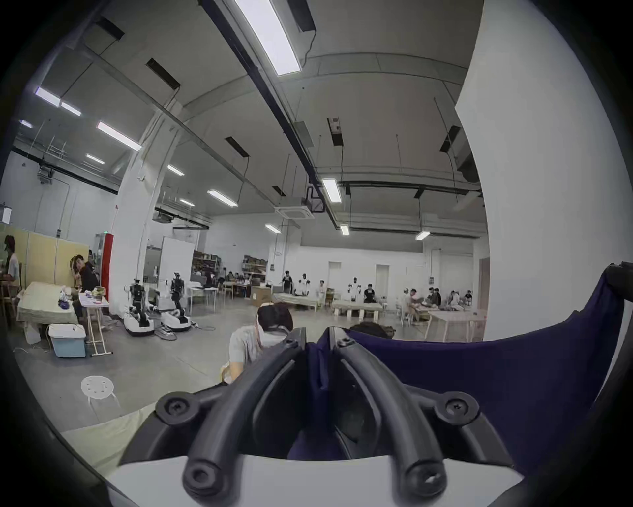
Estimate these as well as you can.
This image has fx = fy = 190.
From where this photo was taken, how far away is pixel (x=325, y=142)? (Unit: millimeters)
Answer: 5026 mm.
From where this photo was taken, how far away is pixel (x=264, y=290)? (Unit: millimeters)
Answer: 7387 mm.
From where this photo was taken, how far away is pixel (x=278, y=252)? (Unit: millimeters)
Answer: 9008 mm.
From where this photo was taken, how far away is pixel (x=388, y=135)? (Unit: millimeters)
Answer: 4342 mm.
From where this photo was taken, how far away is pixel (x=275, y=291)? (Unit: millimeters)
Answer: 8254 mm.
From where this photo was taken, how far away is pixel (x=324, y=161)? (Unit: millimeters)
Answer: 6012 mm.
